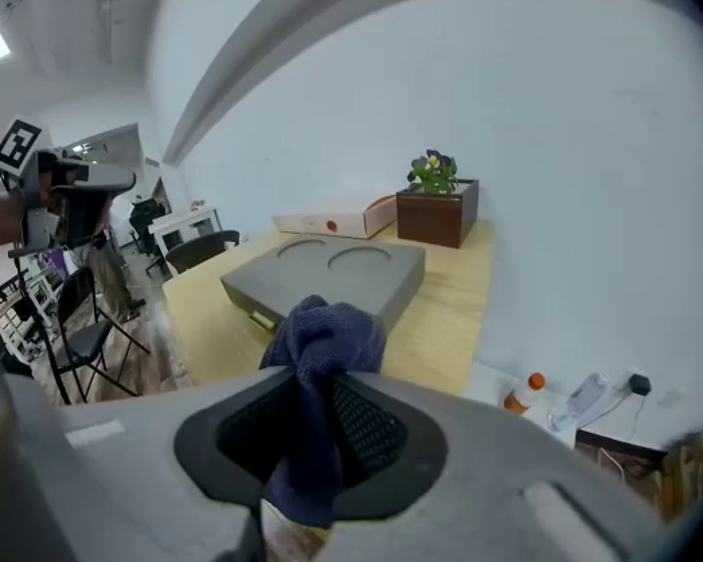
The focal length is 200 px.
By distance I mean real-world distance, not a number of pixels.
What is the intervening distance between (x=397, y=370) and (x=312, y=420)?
0.106 m

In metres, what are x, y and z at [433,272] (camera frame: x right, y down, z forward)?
(0.127, -0.013, 0.311)

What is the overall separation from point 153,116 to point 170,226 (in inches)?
63.62

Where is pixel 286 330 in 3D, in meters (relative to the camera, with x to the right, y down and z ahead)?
(-0.034, 0.027, 0.105)

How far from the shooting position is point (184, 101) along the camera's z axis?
2.344ft

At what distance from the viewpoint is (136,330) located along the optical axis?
1.243 m

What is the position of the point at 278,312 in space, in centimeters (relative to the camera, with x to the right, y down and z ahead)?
(-7.2, 3.2, 19.3)

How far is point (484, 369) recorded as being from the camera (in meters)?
0.666

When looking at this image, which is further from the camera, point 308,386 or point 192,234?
point 192,234

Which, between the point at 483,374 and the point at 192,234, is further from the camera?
the point at 192,234

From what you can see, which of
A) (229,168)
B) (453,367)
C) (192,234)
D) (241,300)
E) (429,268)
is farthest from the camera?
(192,234)

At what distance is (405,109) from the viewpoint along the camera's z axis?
16.88 inches

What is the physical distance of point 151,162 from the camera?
1627mm

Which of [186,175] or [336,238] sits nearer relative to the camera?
[336,238]

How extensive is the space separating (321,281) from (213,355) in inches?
6.47

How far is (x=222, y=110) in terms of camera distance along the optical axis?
0.798 meters

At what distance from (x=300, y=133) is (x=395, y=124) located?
0.385 meters

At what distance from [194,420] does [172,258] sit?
1380 millimetres

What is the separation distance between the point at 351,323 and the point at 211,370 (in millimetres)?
194

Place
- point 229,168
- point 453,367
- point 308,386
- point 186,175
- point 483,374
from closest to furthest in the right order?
point 308,386 < point 453,367 < point 483,374 < point 229,168 < point 186,175

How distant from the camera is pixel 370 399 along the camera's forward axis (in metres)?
0.076

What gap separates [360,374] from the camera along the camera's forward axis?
10.0cm

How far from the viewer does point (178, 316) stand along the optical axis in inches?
10.81
